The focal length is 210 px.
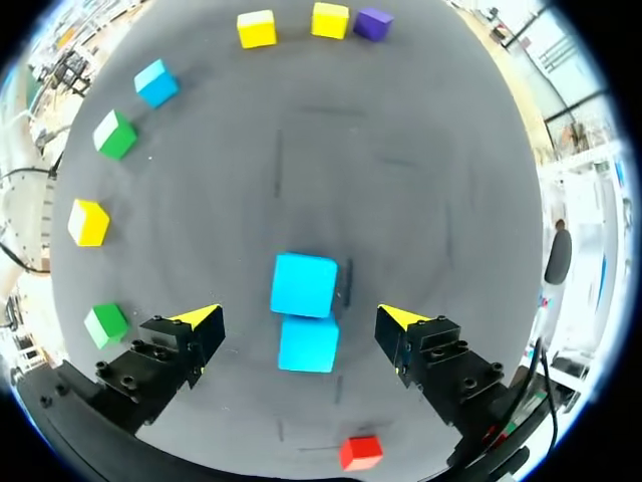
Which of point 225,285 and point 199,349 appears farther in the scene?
point 225,285

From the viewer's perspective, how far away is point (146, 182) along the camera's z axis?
0.423 feet

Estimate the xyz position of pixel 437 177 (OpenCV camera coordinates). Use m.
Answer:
(0.100, -0.043, 0.136)

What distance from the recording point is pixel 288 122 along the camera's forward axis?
0.13 m

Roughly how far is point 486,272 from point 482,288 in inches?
0.57

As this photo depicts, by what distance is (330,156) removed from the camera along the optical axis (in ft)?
0.44

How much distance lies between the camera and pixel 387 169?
13.5 centimetres

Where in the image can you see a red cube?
[360,452]

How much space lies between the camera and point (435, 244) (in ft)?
0.44

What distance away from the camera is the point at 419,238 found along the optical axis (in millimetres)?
134

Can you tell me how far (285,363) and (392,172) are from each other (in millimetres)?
138

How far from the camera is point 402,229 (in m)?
0.13

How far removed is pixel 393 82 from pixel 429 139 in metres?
0.06

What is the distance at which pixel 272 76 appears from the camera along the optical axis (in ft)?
0.44

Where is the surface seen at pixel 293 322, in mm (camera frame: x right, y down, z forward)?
(-7, 45, 101)

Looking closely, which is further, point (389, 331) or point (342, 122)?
point (342, 122)

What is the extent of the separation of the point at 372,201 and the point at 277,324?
10.2cm
